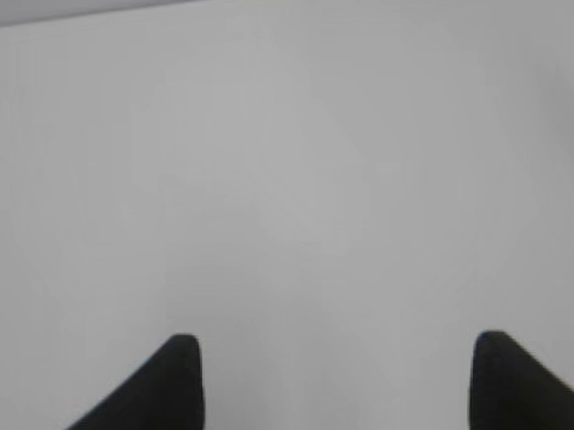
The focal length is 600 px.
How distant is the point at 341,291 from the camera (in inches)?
16.65

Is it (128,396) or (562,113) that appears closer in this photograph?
(128,396)

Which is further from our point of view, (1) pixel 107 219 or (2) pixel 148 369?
(1) pixel 107 219

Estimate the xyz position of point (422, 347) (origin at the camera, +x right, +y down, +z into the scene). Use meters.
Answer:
(0.088, 0.086, 0.388)

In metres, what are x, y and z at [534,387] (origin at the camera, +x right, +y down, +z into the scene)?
(0.039, 0.027, 0.093)

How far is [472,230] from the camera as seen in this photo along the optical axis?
1.467 feet

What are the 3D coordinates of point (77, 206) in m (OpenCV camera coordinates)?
(-0.171, -0.007, 0.505)

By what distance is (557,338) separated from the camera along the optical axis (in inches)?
15.05

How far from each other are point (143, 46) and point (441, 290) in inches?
16.89

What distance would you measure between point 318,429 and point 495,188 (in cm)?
23.8

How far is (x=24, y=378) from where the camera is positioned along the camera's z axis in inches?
15.96

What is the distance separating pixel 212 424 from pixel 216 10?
489mm

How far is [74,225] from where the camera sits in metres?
0.491

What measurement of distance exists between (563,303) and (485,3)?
393 millimetres

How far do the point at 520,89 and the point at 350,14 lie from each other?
0.710 ft

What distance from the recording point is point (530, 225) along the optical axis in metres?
0.444

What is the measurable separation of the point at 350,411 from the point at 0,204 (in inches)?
13.34

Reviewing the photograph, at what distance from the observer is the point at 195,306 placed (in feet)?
1.405

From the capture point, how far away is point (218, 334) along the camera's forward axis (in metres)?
0.411

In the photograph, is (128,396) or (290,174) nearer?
(128,396)

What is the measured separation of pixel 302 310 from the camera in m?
0.417

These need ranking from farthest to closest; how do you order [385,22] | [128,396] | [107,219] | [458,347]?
[385,22]
[107,219]
[458,347]
[128,396]

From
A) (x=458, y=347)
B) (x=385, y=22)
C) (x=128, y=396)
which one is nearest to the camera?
(x=128, y=396)
